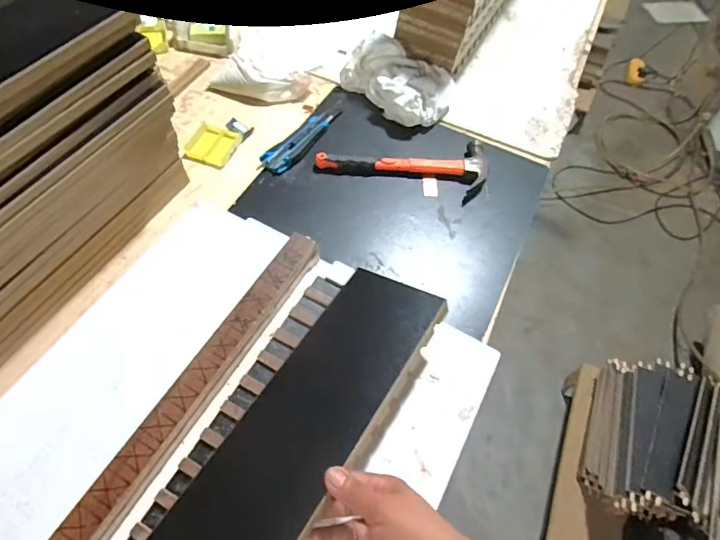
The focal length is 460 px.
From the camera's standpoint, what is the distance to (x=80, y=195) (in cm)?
49.2

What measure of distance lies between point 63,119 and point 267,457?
38.1 centimetres

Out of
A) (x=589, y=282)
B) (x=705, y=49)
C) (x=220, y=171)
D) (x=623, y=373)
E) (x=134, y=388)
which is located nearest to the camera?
(x=134, y=388)

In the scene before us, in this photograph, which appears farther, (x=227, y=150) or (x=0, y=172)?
(x=227, y=150)

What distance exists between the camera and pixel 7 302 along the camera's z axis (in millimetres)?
478

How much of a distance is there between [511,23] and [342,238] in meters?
0.623

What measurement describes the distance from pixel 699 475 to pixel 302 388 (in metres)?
0.930

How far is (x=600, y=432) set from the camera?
1095mm

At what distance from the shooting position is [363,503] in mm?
350

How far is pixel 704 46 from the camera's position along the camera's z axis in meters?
2.173

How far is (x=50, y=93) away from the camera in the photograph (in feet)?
1.378

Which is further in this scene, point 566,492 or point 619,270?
point 619,270

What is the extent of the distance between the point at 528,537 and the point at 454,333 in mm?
927

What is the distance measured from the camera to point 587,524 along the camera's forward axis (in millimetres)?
1074

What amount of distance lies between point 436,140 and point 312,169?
8.02 inches

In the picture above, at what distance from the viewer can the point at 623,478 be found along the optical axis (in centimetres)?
96.2

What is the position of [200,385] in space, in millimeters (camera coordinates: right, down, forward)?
(-158, 114, 452)

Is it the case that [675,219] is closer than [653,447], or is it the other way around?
[653,447]

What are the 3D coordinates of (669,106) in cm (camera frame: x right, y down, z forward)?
(129.2, -68.6, 193.0)

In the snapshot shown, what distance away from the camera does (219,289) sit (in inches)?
20.84

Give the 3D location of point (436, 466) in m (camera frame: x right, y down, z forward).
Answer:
(0.076, 0.196, 0.458)

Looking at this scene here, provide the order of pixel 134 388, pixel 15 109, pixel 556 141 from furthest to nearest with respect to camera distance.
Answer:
pixel 556 141 → pixel 134 388 → pixel 15 109

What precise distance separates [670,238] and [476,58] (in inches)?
48.10
